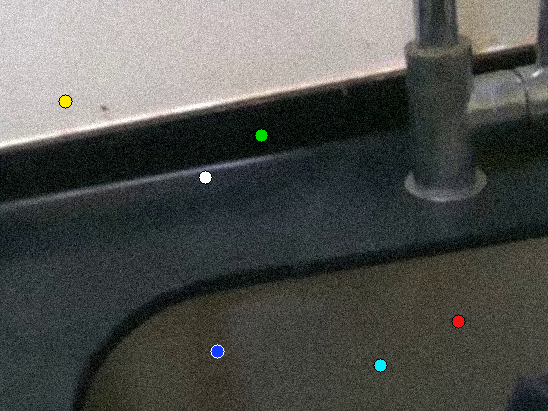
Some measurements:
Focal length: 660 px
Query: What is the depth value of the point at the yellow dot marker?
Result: 18.7 inches
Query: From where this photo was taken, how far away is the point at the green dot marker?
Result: 19.1 inches
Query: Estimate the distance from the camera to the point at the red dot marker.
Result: 15.9 inches
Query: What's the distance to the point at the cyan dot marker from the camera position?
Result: 16.3 inches
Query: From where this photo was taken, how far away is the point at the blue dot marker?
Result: 15.5 inches
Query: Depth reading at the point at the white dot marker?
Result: 19.1 inches
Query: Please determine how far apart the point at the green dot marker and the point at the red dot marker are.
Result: 7.2 inches
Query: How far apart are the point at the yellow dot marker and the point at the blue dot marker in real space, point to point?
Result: 8.7 inches
